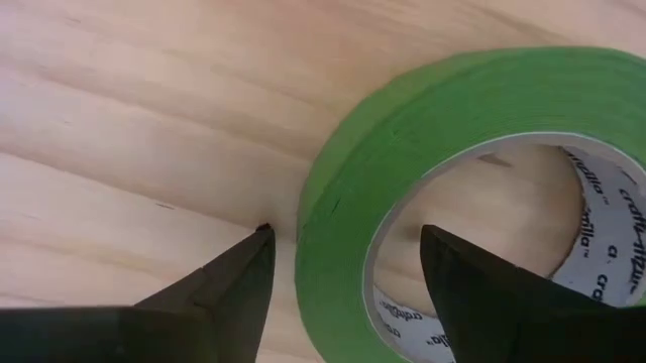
please estimate depth for the point at [265, 103]
A rough figure will do. about 97 mm
From where this photo was taken, how far away is the point at [468, 39]? A rough figure will do. about 93 mm
How far from the camera would you say the point at [247, 47] is? A rough figure will do. about 92 mm
Give the depth of the point at [17, 143] relative to the camera. A rough figure will do. about 98 mm
Depth reading at the point at [566, 101]? A rough figure will do. about 71 mm
